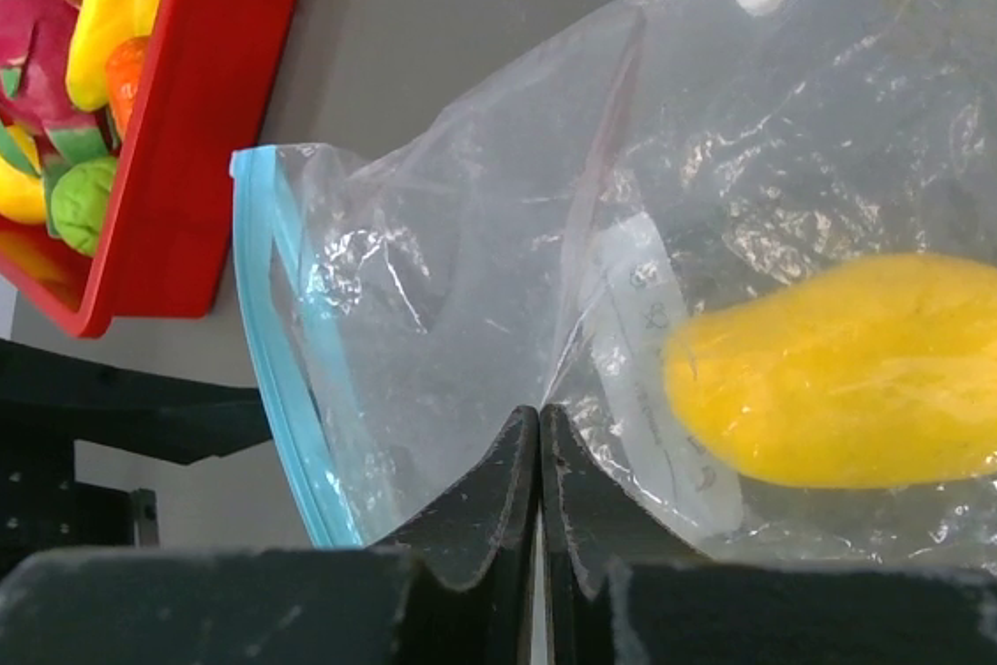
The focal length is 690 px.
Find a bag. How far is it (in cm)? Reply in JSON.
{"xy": [452, 284], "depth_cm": 32.2}
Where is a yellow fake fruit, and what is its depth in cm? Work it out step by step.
Position in the image: (877, 374)
Edge pixels: (877, 256), (877, 487)
Size in pixels = 487 − 256 = 231 px
Real size ≈ 6.9 cm
Distance = focal length × real size / size in pixels = 690 × 6.9 / 231 = 20.6 cm
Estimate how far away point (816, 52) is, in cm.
24.1
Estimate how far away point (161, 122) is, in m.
0.37
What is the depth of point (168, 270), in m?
0.41
